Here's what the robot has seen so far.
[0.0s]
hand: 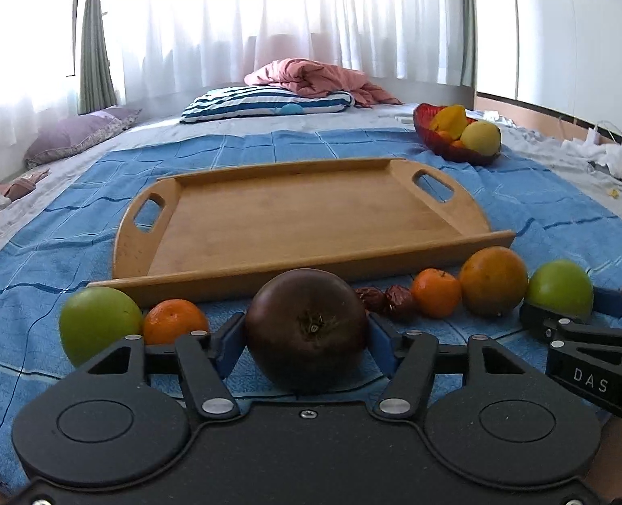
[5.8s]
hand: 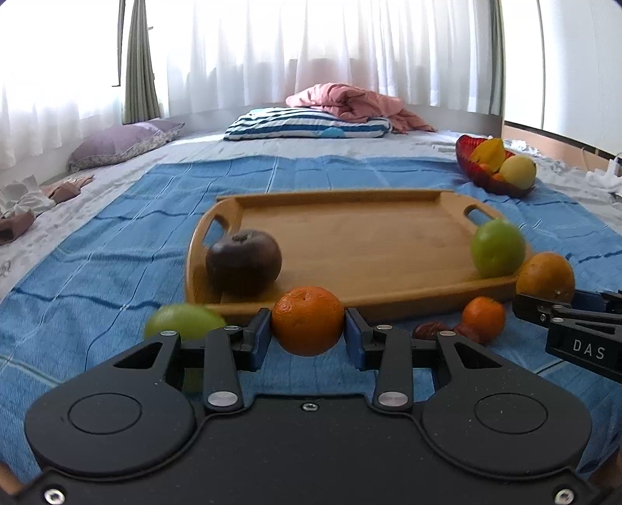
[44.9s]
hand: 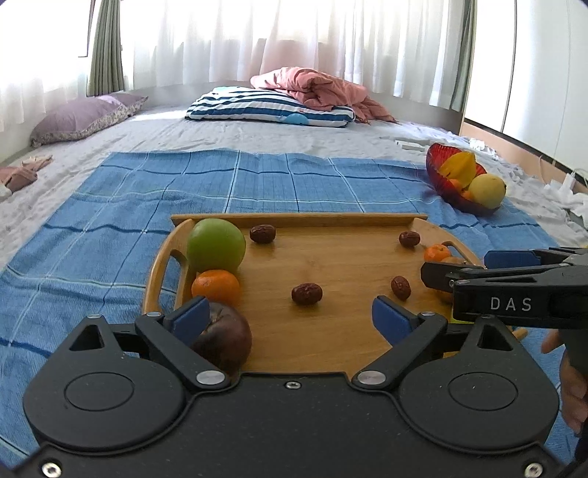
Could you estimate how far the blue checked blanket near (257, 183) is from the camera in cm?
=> Somewhere near 49.0 centimeters.
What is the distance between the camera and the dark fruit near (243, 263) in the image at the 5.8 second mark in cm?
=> About 22.3 centimeters from the camera.
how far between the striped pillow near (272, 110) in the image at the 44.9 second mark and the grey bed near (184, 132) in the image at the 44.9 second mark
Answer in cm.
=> Best guess: 37.4 centimeters.
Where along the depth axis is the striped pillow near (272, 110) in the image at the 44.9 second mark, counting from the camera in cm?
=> About 103.5 centimeters from the camera.
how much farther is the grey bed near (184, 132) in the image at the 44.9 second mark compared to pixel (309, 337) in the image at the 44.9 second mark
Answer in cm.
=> The grey bed near (184, 132) in the image at the 44.9 second mark is farther by 63.0 centimeters.
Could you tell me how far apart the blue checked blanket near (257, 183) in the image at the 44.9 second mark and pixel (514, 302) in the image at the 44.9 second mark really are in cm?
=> They're about 45.1 centimeters apart.
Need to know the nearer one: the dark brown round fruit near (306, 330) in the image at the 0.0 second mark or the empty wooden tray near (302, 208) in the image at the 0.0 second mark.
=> The dark brown round fruit, it seems.
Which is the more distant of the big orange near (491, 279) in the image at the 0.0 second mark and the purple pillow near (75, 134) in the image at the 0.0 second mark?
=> I'd go with the purple pillow.
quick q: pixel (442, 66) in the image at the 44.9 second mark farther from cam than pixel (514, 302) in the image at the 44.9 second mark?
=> Yes.
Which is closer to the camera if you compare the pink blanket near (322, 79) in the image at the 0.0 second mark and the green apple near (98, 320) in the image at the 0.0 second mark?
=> Looks like the green apple.
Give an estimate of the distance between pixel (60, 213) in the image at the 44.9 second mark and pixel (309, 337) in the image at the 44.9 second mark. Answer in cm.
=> 44.0 centimeters
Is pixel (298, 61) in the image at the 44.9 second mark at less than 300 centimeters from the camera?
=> Yes.
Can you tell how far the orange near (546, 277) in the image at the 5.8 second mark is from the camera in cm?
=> Somewhere near 16.5 centimeters.
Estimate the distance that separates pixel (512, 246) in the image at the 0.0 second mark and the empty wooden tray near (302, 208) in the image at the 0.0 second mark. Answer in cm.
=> I get 23.7 centimeters.
